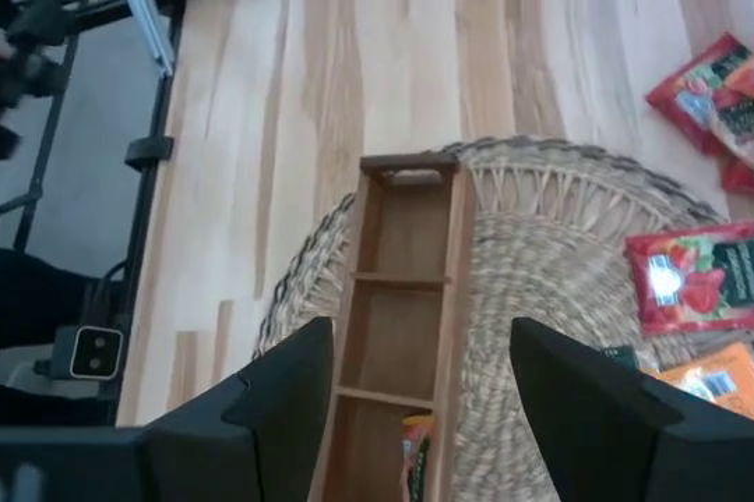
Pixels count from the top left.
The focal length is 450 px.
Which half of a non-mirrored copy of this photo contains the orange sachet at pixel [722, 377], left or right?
Right.
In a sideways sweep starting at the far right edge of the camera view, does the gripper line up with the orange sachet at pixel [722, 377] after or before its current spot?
Before.
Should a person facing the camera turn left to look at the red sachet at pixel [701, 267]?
Yes.
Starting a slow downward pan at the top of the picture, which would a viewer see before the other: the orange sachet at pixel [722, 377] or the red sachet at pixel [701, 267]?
The red sachet.
